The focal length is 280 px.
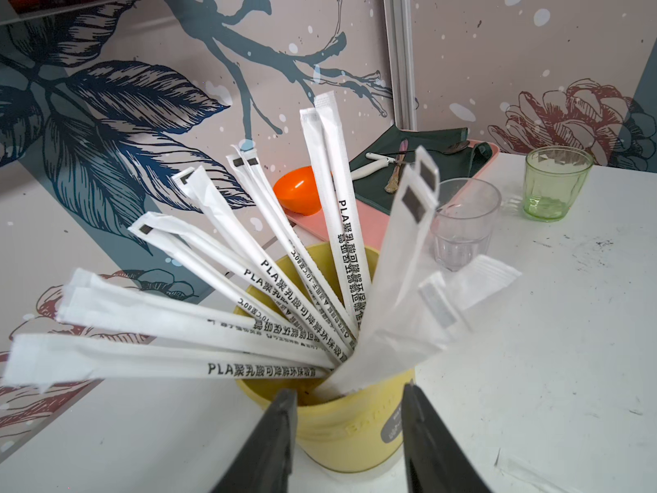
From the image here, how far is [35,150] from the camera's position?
0.332 meters

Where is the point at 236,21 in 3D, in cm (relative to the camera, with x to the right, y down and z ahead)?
(-13.9, -32.2, 42.8)

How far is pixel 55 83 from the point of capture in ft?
1.074

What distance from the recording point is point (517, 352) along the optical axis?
266 millimetres

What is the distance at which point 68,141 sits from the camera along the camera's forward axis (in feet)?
1.142

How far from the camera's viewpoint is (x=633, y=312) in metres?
0.259

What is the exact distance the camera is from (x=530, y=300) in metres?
0.299

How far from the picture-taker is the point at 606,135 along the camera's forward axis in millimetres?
453

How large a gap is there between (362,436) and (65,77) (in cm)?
45.5

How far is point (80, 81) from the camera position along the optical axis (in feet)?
1.114

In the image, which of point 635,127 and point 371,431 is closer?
point 371,431

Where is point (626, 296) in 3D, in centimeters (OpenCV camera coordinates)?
(31.9, 5.1, 27.2)

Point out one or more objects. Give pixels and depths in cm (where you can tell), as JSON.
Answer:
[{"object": "pale yellow storage container", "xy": [344, 426], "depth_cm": 14.7}, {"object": "green glass", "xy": [554, 183]}]

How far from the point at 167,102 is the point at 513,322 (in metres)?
0.514

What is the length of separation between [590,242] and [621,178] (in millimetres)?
163

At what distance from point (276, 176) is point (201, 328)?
1.444ft

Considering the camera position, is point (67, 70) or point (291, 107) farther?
point (291, 107)
